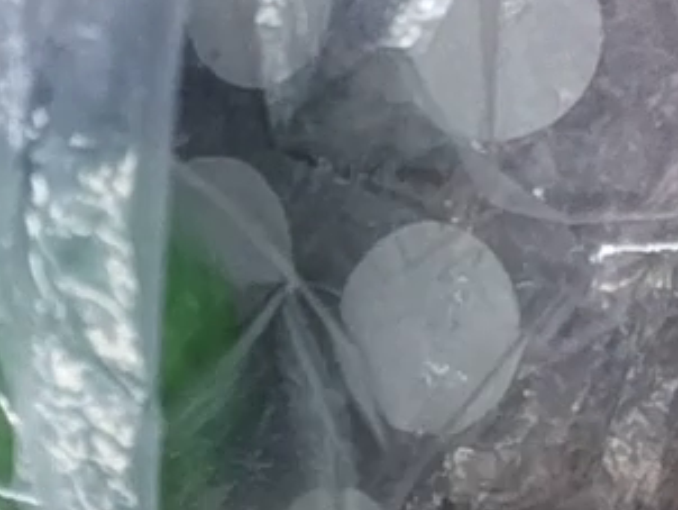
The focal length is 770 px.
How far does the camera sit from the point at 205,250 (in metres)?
0.095

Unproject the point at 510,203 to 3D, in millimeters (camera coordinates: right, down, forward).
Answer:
(21, -6, 92)

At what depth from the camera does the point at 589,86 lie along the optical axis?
3.62 inches

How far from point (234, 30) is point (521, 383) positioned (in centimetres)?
5.7

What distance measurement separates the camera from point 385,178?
0.094 metres

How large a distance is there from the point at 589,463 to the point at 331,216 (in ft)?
0.145

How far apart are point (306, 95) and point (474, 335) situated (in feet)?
0.119

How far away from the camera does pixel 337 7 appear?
95mm

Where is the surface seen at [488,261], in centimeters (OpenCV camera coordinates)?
(1.8, 0.1, 9.1)

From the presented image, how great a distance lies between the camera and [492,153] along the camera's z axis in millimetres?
93

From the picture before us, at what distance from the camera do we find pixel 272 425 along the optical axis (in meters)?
0.096

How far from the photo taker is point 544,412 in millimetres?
89

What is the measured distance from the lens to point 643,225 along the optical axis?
89 millimetres

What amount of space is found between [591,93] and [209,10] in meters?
0.050

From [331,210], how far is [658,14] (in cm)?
5.0

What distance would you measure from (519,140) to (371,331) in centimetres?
3.0

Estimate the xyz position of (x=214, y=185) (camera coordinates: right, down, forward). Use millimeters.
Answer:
(-16, -9, 96)

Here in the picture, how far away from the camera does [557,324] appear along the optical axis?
90 millimetres
